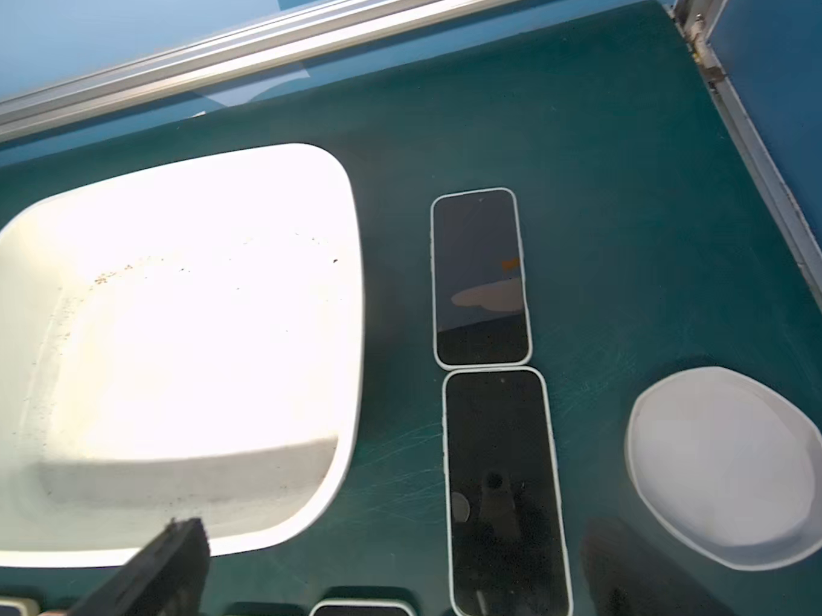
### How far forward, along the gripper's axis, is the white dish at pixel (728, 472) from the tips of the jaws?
5.2 in.

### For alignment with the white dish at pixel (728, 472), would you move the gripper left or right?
Right.

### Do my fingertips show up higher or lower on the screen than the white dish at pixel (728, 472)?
Lower.

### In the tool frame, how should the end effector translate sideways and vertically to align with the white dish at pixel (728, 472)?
Right: 8.4 in, down: 4.1 in.

